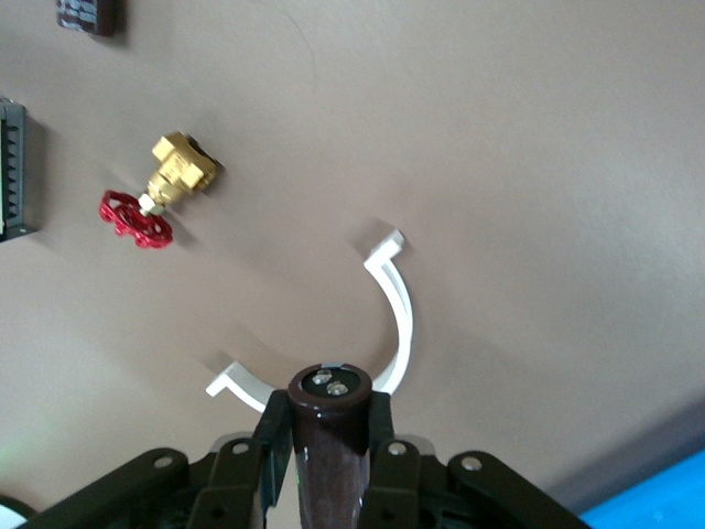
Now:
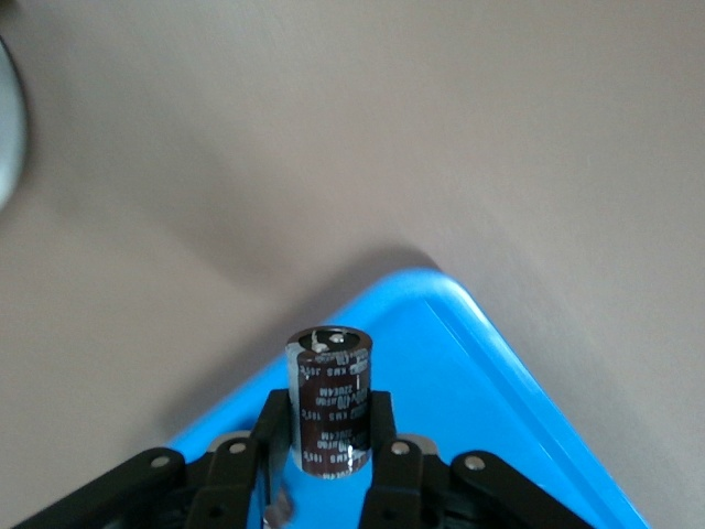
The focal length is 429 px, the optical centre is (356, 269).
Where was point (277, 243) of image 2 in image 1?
[620, 394]
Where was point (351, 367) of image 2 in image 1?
moved
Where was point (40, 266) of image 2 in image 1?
[419, 417]
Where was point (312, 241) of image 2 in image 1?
[653, 392]
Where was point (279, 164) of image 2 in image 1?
[626, 337]
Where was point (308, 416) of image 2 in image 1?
moved
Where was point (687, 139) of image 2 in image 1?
out of view
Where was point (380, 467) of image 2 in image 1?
on the gripper
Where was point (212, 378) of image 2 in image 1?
[553, 489]
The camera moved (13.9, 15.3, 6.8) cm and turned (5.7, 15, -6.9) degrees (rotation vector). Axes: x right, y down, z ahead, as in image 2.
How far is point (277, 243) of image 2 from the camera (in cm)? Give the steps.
In image 1: (620, 394)
Lens distortion: small
Without the rotation = (620, 394) rotated by (-5.7, -15, 6.9) degrees = (473, 448)
Disparity in y = 448 - 243 = 205 px
Pixels from centre = 448 - 269 = 179 px
Depth = (focal length * move down - pixels from centre * move ahead) / disparity = (429 * 15.3 - 179 * 6.8) / 205 = (6563.7 - 1217.2) / 205 = 5346.5 / 205 = 26.1 cm
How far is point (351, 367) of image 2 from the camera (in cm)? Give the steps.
In image 1: it moved, so can't triangulate
Estimated depth: about 13.8 cm
